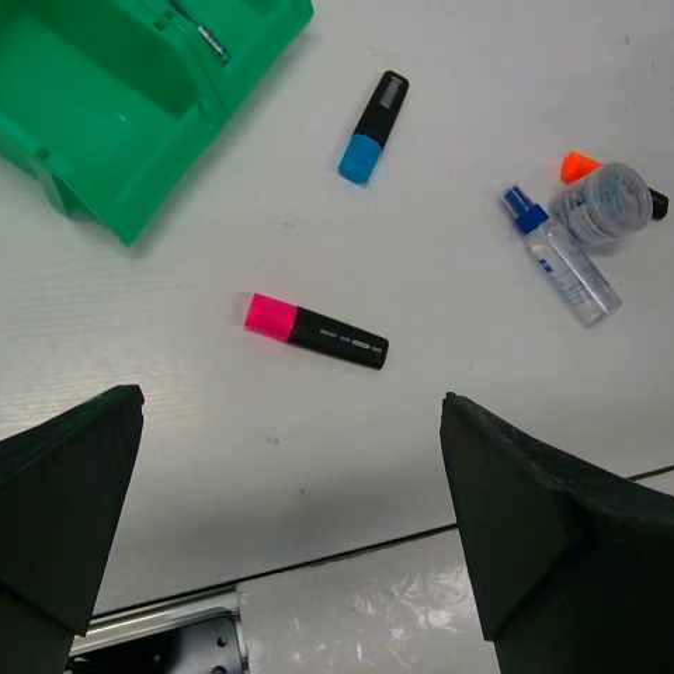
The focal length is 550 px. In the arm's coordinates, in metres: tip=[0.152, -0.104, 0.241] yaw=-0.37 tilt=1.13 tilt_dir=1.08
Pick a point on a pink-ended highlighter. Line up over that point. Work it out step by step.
Pink-ended highlighter: pixel (277, 319)
Where the gripper would land: (216, 442)
Offset right in the picture ≈ 0.036 m
Offset up in the picture ≈ 0.084 m
Picture right, in the arm's axes = (cos(yaw), sin(yaw)) = (cos(-0.37), sin(-0.37)) = (0.932, -0.362)
Picture up, in the arm's axes = (-sin(yaw), cos(yaw)) = (0.362, 0.932)
Move = offset right × picture right + offset up × picture up = 0.036 × (0.932, -0.362) + 0.084 × (0.362, 0.932) = (0.064, 0.065) m
New position = tip + move = (0.152, -0.104) + (0.064, 0.065) = (0.216, -0.039) m
Length of the move = √(0.064² + 0.065²) = 0.091 m
Lined up already (within 0.02 m)? 0.091 ≥ 0.02, so no
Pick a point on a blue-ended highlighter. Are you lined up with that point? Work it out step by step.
Blue-ended highlighter: pixel (377, 120)
Where the gripper would land: (216, 442)
Offset right in the picture ≈ 0.112 m
Offset up in the picture ≈ 0.253 m
Picture right, in the arm's axes = (cos(yaw), sin(yaw)) = (cos(-0.37), sin(-0.37)) = (0.932, -0.362)
Picture up, in the arm's axes = (-sin(yaw), cos(yaw)) = (0.362, 0.932)
Move = offset right × picture right + offset up × picture up = 0.112 × (0.932, -0.362) + 0.253 × (0.362, 0.932) = (0.196, 0.195) m
New position = tip + move = (0.152, -0.104) + (0.196, 0.195) = (0.348, 0.091) m
Length of the move = √(0.196² + 0.195²) = 0.276 m
Lined up (within 0.02 m)? 0.276 ≥ 0.02, so no
